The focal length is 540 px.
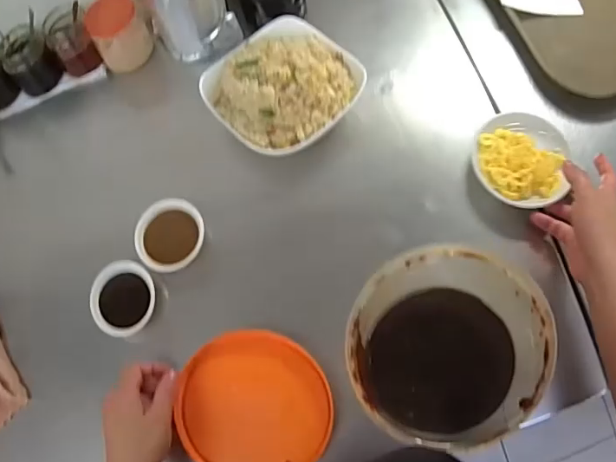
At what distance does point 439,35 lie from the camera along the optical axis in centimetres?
61.7

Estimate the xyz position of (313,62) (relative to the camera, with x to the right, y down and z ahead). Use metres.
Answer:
(0.004, -0.173, 0.532)

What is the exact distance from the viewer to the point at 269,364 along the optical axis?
475 millimetres

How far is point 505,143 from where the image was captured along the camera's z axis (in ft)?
1.713

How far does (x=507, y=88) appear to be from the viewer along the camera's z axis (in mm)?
574

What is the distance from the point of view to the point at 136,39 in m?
0.607

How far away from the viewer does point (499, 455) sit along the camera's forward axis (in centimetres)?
129.0

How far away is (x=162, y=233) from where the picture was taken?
0.526m

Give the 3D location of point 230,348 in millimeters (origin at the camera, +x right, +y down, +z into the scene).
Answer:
(-72, 108, 482)

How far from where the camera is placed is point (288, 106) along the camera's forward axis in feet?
1.688

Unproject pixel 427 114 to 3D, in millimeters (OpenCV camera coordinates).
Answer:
(130, -126, 561)

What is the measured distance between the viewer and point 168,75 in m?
0.642
